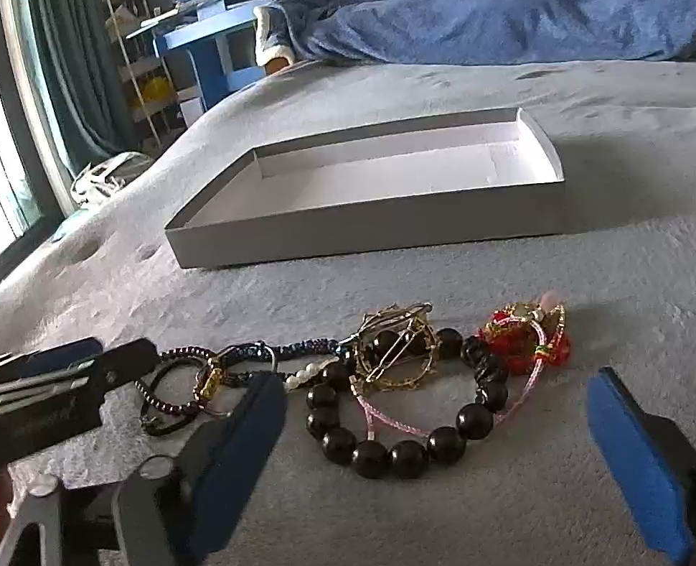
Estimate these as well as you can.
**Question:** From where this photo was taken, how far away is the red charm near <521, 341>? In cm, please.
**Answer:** Looks like 19 cm.

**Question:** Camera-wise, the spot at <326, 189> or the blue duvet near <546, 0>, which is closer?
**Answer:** The closer one is the spot at <326, 189>.

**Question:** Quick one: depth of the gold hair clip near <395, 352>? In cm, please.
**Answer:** I'd say 20 cm.

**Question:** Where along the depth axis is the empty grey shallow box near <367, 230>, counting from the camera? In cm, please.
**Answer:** 28 cm, roughly.

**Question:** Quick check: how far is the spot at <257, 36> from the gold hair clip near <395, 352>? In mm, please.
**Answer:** That's roughly 1184 mm.

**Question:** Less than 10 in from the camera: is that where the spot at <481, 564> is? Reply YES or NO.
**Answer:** YES

